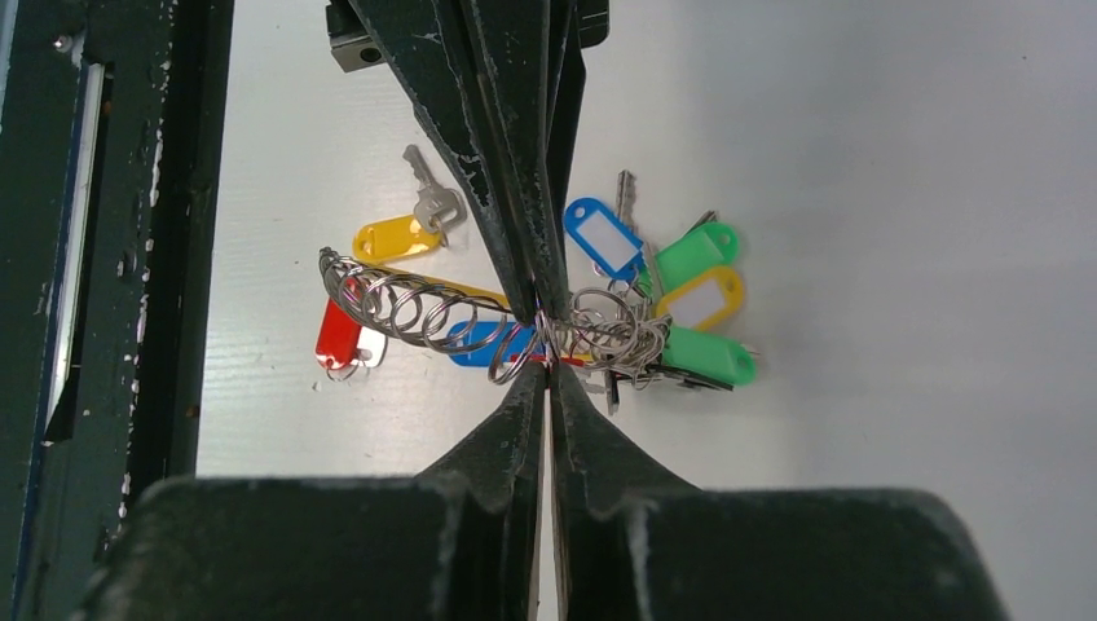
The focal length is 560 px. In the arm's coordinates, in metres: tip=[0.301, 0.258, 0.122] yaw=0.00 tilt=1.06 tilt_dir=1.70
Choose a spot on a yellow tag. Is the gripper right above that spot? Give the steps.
Yellow tag: pixel (703, 303)
Spot straight below the gripper: (602, 384)
Offset right in the image ≈ 0.047 m
Offset up in the image ≈ 0.036 m
Image right, in the arm's axes = (cos(yaw), sin(yaw)) = (cos(0.00), sin(0.00)) = (1.000, 0.000)
Image up, in the arm's axes = (-sin(yaw), cos(yaw)) = (0.000, 1.000)
Move = offset right × image right + offset up × image up = 0.047 × (1.000, 0.000) + 0.036 × (0.000, 1.000) = (0.047, 0.036) m
Target = tip + move = (0.301, 0.258) + (0.047, 0.036) = (0.348, 0.294) m
Distance to move = √(0.047² + 0.036²) = 0.059 m
Lined up (within 0.02 m)? 0.059 ≥ 0.02, so no
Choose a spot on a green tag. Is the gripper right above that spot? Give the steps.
Green tag: pixel (699, 352)
Spot straight below the gripper: (602, 384)
Offset right in the image ≈ 0.044 m
Offset up in the image ≈ 0.012 m
Image right, in the arm's axes = (cos(yaw), sin(yaw)) = (cos(0.00), sin(0.00)) = (1.000, 0.000)
Image up, in the arm's axes = (-sin(yaw), cos(yaw)) = (0.000, 1.000)
Move = offset right × image right + offset up × image up = 0.044 × (1.000, 0.000) + 0.012 × (0.000, 1.000) = (0.044, 0.012) m
Target = tip + move = (0.301, 0.258) + (0.044, 0.012) = (0.345, 0.270) m
Distance to move = √(0.044² + 0.012²) = 0.046 m
Lined up (within 0.02 m)? 0.046 ≥ 0.02, so no
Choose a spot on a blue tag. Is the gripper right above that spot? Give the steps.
Blue tag: pixel (595, 229)
Spot straight below the gripper: (602, 384)
Offset right in the image ≈ -0.001 m
Offset up in the image ≈ 0.073 m
Image right, in the arm's axes = (cos(yaw), sin(yaw)) = (cos(0.00), sin(0.00)) = (1.000, 0.000)
Image up, in the arm's axes = (-sin(yaw), cos(yaw)) = (0.000, 1.000)
Move = offset right × image right + offset up × image up = -0.001 × (1.000, 0.000) + 0.073 × (0.000, 1.000) = (-0.001, 0.073) m
Target = tip + move = (0.301, 0.258) + (-0.001, 0.073) = (0.300, 0.331) m
Distance to move = √((-0.001)² + 0.073²) = 0.073 m
Lined up (within 0.02 m)? 0.073 ≥ 0.02, so no
